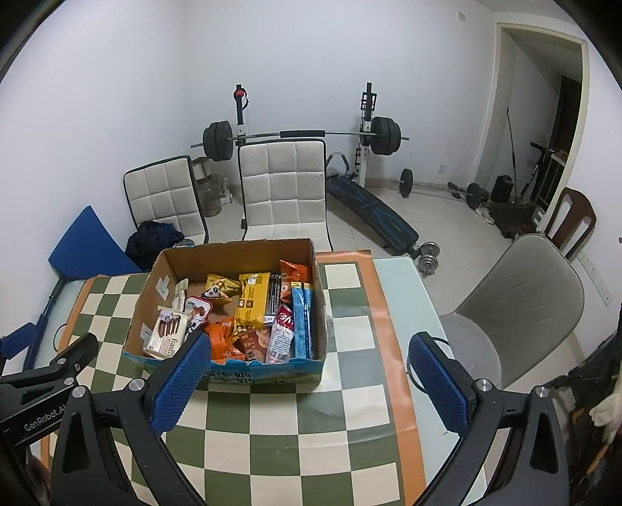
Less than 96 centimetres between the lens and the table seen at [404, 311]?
Yes.
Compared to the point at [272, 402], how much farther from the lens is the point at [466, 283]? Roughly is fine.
110 centimetres more distance.
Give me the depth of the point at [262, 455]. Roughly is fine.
The point at [262, 455] sits about 29 centimetres away.
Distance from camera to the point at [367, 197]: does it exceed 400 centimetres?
No.
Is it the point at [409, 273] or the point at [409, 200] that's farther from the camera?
That would be the point at [409, 200].
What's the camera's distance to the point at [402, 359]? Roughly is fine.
The depth is 41 centimetres.
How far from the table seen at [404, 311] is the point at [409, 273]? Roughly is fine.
Straight line: 12 centimetres.
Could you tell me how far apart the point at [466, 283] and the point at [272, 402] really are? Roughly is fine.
Straight line: 163 centimetres.
